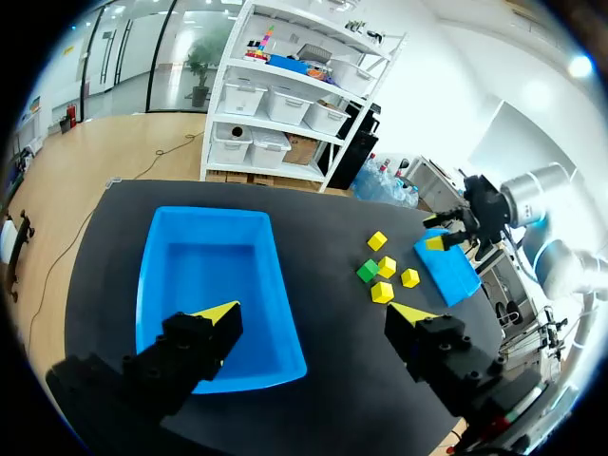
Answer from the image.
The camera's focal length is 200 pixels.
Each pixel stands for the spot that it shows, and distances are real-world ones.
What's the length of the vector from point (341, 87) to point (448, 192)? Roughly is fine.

88 inches

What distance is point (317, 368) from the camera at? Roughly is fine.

9 inches

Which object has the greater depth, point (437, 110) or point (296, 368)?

point (437, 110)

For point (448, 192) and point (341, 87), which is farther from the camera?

point (448, 192)

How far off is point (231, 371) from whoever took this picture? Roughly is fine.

7 inches

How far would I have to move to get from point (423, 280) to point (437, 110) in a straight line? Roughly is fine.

109 inches

